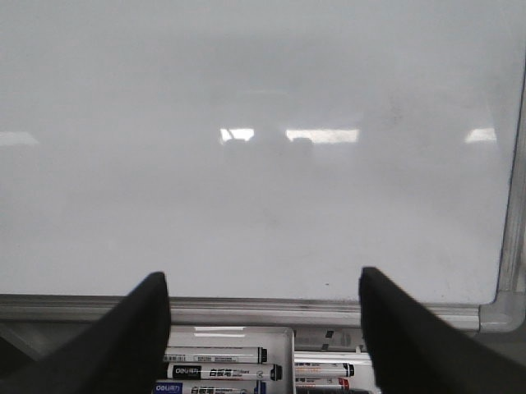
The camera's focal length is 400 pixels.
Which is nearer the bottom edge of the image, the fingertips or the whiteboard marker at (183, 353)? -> the whiteboard marker at (183, 353)
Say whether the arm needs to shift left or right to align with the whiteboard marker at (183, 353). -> left
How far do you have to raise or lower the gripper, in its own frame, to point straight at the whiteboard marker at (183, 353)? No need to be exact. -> 23 cm down
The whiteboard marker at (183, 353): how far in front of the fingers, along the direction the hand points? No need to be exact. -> 23 cm
